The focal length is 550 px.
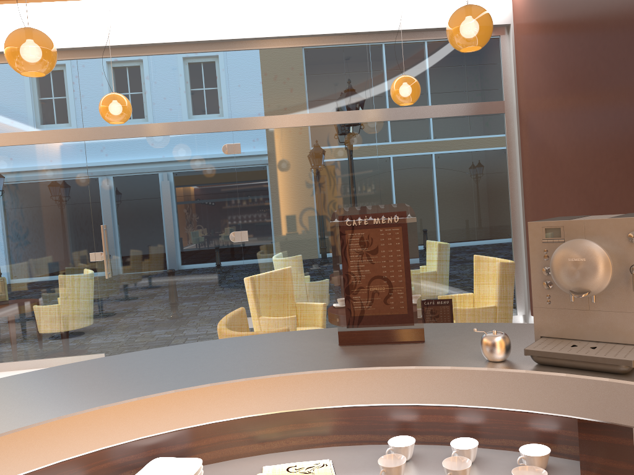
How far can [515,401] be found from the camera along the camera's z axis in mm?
1299

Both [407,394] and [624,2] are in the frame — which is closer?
[407,394]

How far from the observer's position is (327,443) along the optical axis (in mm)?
1603

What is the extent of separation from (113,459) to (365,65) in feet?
18.4

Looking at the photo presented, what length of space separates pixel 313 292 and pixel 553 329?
503 cm

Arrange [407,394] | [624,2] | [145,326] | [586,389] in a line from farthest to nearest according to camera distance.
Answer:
[145,326], [624,2], [407,394], [586,389]

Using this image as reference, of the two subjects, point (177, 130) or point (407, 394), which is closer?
point (407, 394)

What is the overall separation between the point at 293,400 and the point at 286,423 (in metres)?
0.22

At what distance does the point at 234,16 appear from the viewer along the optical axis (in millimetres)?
6089

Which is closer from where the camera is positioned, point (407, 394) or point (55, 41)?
point (407, 394)

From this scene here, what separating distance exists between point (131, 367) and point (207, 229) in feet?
15.5

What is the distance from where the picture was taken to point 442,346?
156cm

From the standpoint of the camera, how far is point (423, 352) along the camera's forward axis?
150 centimetres

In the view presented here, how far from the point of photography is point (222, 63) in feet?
20.3

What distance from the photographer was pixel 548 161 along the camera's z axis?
19.0 ft

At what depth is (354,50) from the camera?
6.29m

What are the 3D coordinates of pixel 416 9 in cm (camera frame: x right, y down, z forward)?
(114, -259, 624)

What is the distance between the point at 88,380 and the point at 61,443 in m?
0.29

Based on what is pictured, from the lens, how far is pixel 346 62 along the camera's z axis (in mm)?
6287

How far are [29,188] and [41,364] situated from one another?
1.98m

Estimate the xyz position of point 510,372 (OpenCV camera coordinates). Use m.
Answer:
(0.46, 0.32, 1.30)

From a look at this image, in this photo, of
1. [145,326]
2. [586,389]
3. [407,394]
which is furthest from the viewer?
[145,326]

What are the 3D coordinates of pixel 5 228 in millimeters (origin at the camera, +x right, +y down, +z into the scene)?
(-3449, -100, 6086)
